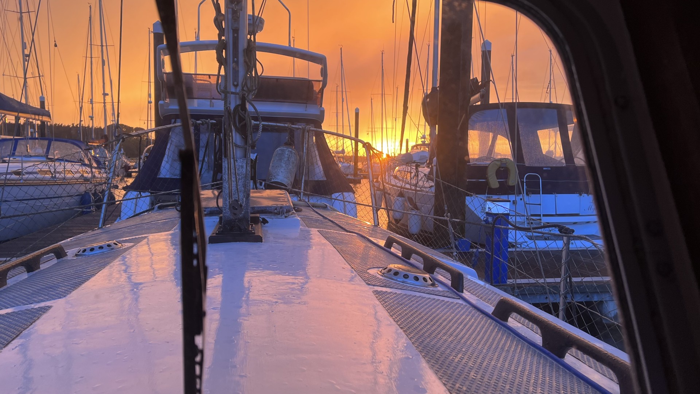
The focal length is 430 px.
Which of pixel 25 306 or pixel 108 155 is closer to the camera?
pixel 25 306

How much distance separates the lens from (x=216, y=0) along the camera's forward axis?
2451mm

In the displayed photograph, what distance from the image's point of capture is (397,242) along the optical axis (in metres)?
2.96

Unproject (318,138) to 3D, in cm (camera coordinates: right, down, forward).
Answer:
(-47, -88, 639)

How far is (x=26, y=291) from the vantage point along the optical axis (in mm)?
2082

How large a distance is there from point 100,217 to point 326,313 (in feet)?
15.5

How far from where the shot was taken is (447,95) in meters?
6.66

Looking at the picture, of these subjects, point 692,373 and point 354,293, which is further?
point 354,293

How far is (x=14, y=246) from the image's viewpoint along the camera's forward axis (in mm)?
7891

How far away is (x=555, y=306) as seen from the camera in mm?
5098

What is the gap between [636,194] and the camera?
917 millimetres

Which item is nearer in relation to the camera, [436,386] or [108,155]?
[436,386]

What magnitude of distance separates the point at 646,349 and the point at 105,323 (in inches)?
66.2

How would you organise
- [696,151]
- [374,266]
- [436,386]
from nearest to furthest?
[696,151] → [436,386] → [374,266]

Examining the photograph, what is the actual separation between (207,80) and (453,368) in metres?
5.86

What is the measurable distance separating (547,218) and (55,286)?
6.80m

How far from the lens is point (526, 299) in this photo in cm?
513

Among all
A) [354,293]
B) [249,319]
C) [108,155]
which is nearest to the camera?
[249,319]

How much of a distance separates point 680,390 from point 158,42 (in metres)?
6.93

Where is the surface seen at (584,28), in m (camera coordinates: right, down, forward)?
(0.52, -0.37, 0.94)

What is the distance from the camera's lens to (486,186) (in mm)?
8219

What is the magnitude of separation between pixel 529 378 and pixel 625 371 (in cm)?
29

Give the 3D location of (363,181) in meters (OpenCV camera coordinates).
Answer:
(0.77, -0.87, 23.97)
